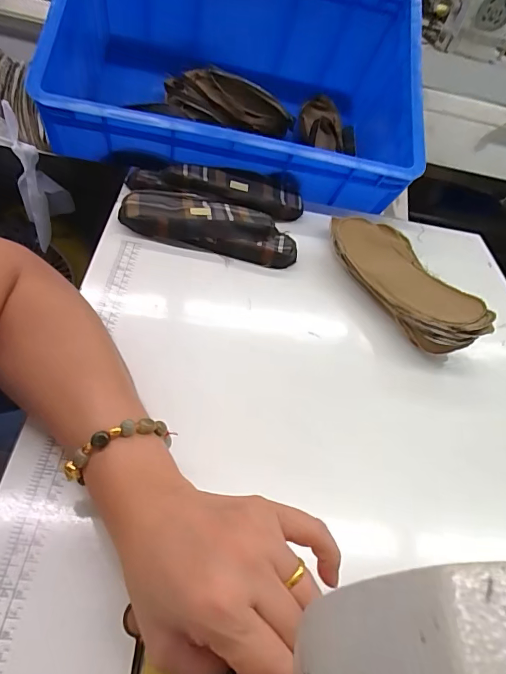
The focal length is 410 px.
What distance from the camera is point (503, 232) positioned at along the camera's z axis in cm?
166.3

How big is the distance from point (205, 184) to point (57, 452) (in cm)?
37.5

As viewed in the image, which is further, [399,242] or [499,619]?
[399,242]

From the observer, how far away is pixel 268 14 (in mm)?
738

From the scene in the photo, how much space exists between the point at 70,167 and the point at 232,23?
440 millimetres

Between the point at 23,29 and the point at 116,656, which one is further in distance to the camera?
the point at 23,29

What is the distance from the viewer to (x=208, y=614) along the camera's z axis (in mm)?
178

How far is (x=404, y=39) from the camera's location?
27.08 inches

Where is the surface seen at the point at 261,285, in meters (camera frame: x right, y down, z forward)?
(0.007, -0.057, 0.476)

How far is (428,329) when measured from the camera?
437 mm

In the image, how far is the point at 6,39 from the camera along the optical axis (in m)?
0.720

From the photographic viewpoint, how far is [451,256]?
0.615 meters

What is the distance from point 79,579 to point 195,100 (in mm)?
740

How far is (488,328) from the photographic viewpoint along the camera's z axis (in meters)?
0.429

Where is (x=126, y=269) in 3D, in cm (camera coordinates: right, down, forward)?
(-14.1, -7.3, 44.4)

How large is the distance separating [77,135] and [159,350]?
12.90 inches

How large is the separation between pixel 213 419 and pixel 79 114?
415 millimetres

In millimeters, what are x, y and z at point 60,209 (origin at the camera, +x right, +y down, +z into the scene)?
(-307, -200, 637)

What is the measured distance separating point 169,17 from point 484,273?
2.191 feet

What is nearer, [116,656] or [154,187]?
[116,656]

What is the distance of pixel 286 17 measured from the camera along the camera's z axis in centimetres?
73.7

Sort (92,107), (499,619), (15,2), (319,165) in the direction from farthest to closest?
1. (15,2)
2. (319,165)
3. (92,107)
4. (499,619)

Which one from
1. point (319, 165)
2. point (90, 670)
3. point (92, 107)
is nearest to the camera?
point (90, 670)
